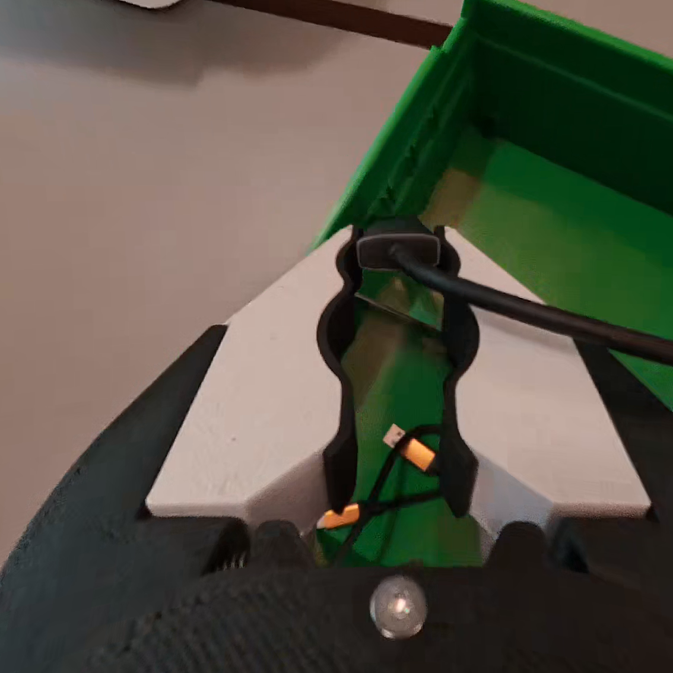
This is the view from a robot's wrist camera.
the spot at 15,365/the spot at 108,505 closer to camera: spot at 108,505
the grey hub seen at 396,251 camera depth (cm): 11.5
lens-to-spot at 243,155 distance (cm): 32.0
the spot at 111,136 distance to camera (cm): 33.9
